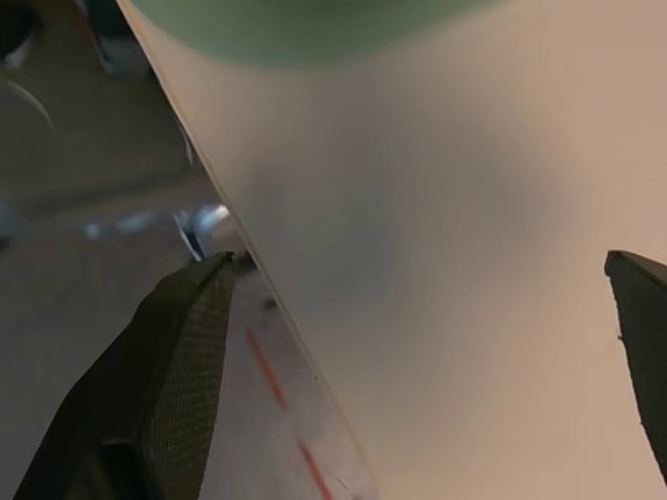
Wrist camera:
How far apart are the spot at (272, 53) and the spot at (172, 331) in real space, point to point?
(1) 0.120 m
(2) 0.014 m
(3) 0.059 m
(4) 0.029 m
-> (1) 0.120 m
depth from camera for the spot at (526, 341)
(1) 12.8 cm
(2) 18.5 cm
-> (2) 18.5 cm
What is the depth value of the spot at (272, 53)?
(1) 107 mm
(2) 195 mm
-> (2) 195 mm
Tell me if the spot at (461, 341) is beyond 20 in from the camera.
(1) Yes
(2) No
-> (2) No
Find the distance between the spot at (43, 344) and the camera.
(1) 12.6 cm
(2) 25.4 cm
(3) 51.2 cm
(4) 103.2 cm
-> (4) 103.2 cm
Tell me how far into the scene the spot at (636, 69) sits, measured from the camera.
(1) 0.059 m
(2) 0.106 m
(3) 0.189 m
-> (3) 0.189 m
